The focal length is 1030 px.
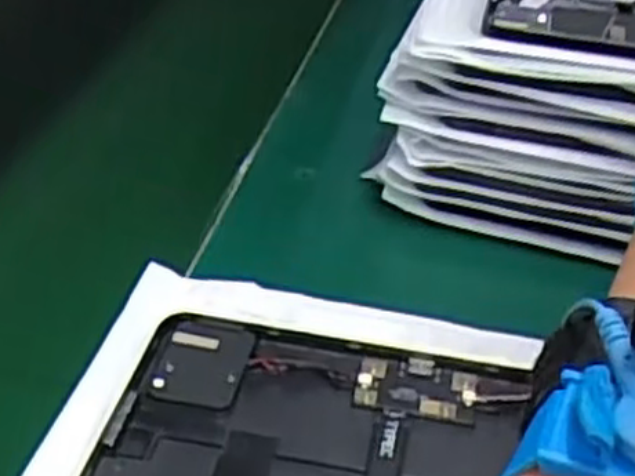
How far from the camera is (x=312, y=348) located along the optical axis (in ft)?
1.070

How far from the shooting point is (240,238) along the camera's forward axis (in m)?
0.540

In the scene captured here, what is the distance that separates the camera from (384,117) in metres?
0.527

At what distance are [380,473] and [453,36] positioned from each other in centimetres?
26.2

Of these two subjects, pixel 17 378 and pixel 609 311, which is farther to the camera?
pixel 17 378

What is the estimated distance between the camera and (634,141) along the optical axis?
49.4 centimetres

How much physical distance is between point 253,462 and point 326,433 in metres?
0.024

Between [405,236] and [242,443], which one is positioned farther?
[405,236]

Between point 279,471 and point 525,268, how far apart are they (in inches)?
10.88

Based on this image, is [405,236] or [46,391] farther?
[405,236]

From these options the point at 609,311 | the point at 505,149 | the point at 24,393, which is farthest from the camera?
the point at 505,149

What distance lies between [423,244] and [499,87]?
0.326 ft

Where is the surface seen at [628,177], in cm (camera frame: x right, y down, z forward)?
(15.3, -3.0, 50.0)

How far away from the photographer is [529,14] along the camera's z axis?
1.679 feet

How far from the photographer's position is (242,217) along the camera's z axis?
1.793ft

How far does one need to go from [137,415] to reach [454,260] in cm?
27.5

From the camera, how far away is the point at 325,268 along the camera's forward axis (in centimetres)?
54.8

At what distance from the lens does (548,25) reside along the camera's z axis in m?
0.507

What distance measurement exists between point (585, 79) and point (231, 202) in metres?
0.192

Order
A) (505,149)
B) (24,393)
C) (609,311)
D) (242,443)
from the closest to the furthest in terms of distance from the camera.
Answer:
1. (609,311)
2. (242,443)
3. (24,393)
4. (505,149)

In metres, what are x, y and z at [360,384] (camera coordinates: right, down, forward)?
(0.013, 0.045, 0.313)

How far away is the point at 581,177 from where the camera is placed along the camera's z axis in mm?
509

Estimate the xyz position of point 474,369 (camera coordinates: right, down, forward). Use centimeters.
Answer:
(4.9, 4.1, 32.1)
